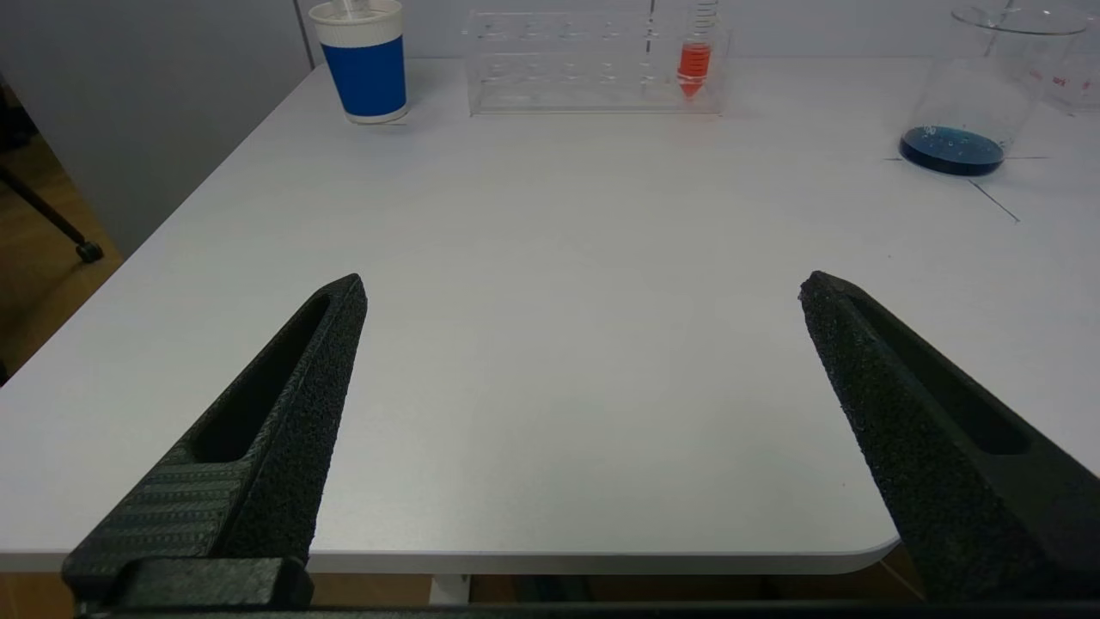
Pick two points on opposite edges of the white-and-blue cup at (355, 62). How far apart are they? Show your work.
Real span ≈ 6.4 cm
Edge pixels: (328, 64), (403, 59)
Apparent span = sqrt((403 - 328)^2 + (64 - 59)^2) = 75 px
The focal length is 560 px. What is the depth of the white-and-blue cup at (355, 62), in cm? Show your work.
Distance from the camera = focal length * real span / apparent span = 560 * 6.4 / 75 = 47.8 cm
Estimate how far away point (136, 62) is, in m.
0.707
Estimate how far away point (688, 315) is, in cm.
30.8
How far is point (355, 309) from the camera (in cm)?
11.5
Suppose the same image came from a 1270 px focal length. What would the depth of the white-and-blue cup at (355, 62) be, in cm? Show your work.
Distance from the camera = focal length * real span / apparent span = 1270 * 6.4 / 75 = 108.4 cm
